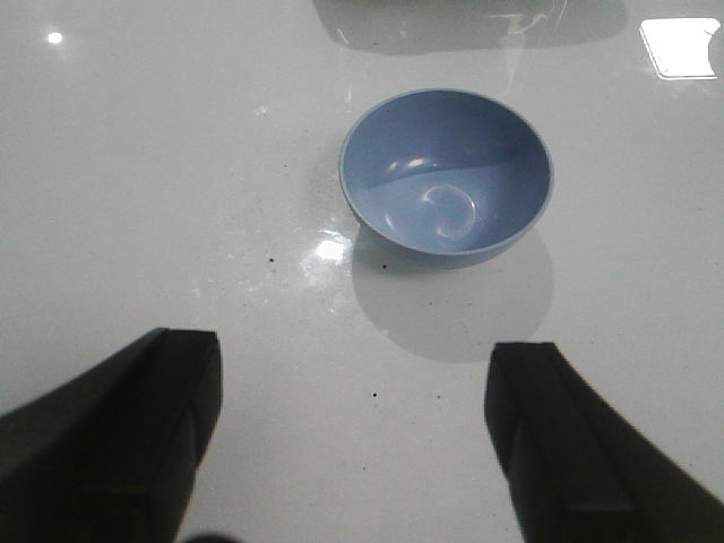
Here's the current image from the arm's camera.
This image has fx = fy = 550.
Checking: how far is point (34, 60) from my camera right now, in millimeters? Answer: 494 mm
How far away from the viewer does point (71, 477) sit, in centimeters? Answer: 7.3 cm
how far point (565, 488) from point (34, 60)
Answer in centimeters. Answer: 56.2 cm
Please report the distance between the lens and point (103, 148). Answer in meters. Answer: 0.440 m
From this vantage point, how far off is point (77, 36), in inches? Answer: 20.1 in
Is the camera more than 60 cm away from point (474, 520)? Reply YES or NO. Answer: NO
